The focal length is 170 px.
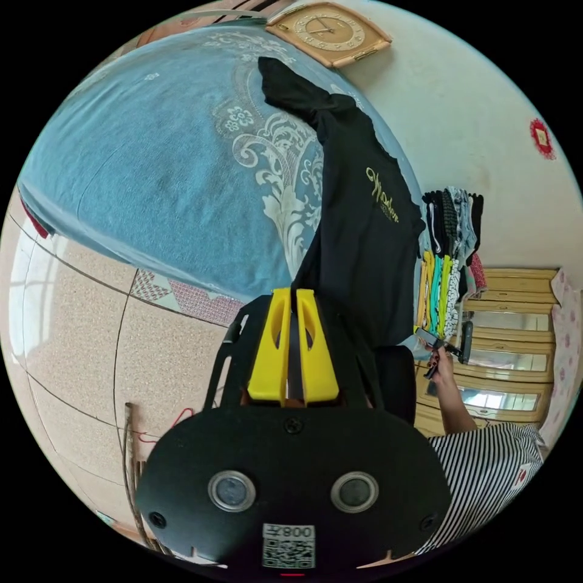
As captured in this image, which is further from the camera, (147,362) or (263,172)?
(147,362)

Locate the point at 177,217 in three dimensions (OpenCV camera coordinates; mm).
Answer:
(-130, -87, 150)

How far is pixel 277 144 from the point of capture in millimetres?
216

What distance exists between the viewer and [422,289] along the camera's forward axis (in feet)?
2.50

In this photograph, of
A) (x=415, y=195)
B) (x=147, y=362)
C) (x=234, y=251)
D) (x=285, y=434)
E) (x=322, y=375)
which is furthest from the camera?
(x=415, y=195)

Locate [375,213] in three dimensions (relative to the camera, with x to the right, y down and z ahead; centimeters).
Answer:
(22.6, -23.4, 41.8)

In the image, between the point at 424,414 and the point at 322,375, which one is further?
the point at 424,414

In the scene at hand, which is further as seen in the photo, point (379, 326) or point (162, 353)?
point (162, 353)

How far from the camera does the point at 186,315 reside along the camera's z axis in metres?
0.74

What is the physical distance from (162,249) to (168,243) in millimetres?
11

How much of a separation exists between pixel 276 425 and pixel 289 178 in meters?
0.30

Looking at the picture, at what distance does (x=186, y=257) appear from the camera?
176 mm

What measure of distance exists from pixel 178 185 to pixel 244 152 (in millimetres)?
106

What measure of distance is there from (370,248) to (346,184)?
0.17 m

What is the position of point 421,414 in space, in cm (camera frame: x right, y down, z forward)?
(157.0, 145.9, 145.7)

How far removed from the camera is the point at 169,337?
27.00 inches

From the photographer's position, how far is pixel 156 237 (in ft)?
0.48

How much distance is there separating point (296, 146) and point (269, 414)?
365 millimetres

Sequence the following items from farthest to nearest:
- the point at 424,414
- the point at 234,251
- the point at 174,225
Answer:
the point at 424,414
the point at 234,251
the point at 174,225

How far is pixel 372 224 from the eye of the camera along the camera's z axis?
0.40 metres

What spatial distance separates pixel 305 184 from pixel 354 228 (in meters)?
0.15

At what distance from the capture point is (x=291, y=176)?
0.776ft

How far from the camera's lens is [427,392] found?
1.56m
